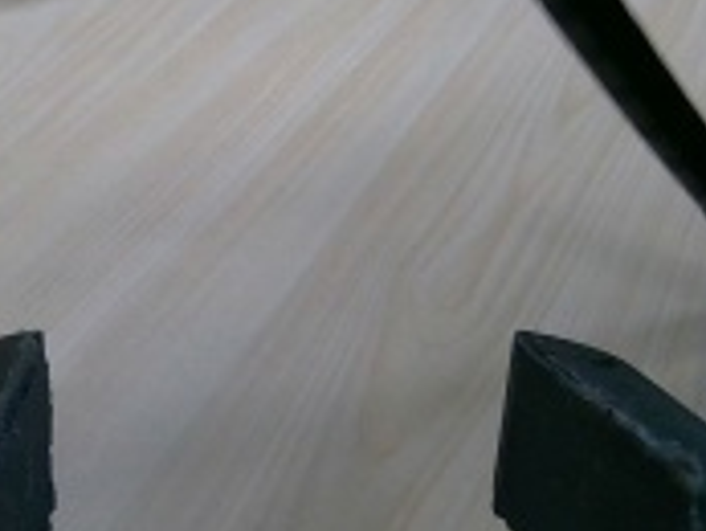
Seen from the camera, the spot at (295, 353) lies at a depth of 0.208 metres.
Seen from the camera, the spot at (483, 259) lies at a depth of 0.246 metres.
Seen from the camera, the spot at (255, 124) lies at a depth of 0.270 metres.
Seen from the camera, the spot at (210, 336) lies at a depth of 0.207 metres.
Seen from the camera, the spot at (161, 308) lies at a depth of 0.210 metres.
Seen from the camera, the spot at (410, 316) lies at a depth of 0.224 metres.
